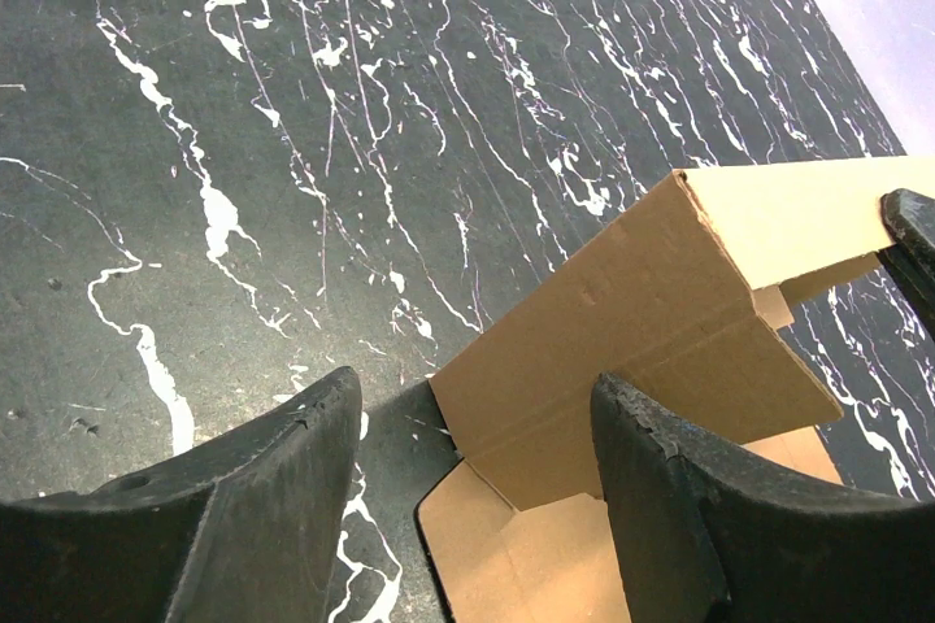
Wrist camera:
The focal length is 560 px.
- left or right from the fingertips to the box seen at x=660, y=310: Right.
